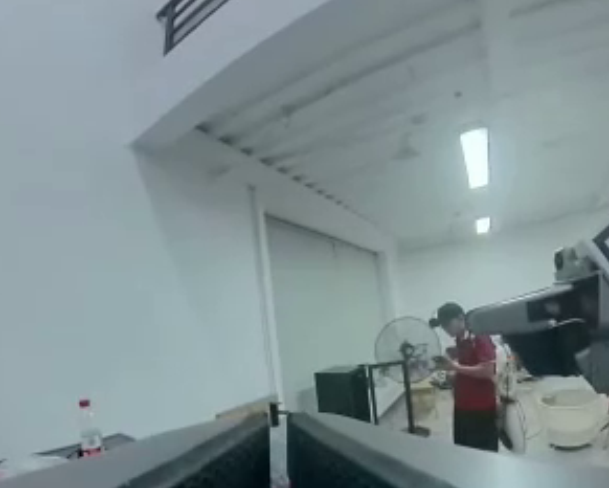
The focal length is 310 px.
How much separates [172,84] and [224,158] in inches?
29.63

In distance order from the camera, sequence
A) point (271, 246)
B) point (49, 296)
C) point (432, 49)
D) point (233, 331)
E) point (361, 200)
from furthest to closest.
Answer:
point (361, 200), point (271, 246), point (233, 331), point (432, 49), point (49, 296)

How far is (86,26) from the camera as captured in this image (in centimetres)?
145.1

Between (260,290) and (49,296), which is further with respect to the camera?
(260,290)

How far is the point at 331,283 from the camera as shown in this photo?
370.6 cm

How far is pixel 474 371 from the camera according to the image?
2062 mm

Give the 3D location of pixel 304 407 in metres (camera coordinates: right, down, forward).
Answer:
(0.015, 1.495, 2.683)

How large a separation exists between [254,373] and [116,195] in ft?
4.783

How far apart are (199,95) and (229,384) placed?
1.689 metres

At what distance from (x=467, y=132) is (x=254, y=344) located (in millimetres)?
1981

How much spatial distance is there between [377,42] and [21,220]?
1.906 meters

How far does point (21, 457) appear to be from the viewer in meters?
0.809

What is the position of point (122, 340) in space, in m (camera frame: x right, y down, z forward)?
(-0.882, 0.466, 1.351)

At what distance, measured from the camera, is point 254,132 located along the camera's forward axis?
218.4 centimetres

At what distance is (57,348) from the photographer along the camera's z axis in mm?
1080

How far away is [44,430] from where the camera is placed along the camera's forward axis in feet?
3.045

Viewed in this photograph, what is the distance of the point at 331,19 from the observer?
3.730 ft

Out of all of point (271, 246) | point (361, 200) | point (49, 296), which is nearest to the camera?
point (49, 296)

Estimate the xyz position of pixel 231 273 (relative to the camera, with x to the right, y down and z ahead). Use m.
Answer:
(-0.502, 0.200, 2.119)

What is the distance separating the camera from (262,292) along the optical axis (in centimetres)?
234.6

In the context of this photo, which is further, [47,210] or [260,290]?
[260,290]

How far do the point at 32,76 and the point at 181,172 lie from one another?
101.8 centimetres

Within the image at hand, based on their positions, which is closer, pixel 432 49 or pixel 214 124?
pixel 432 49
